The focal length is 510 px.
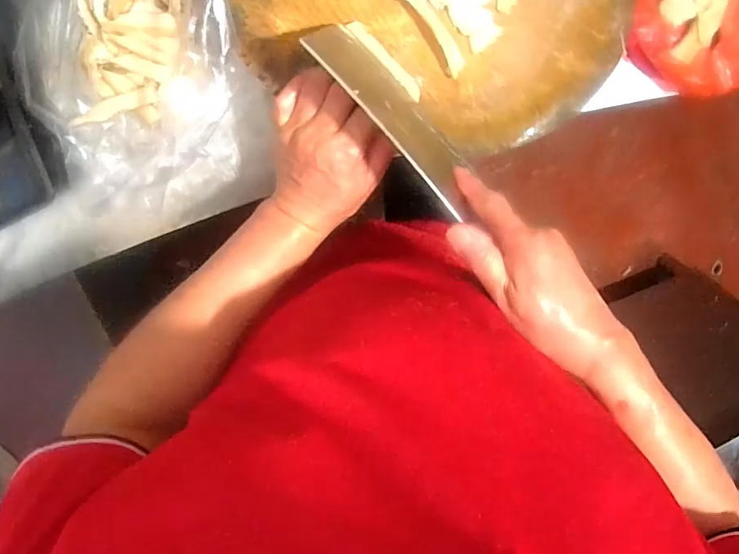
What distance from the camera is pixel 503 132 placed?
429 mm

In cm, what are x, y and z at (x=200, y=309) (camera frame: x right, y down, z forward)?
(-12.9, 2.4, 37.4)

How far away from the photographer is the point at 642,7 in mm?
445

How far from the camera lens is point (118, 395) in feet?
1.066

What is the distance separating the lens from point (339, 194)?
403mm

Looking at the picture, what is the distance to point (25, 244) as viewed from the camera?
52.7 cm

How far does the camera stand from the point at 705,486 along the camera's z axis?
298 mm

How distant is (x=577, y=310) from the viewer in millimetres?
321

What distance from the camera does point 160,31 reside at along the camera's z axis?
0.396m

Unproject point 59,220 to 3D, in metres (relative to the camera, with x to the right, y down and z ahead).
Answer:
(-0.362, -0.075, 0.517)

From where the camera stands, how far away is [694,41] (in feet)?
1.498
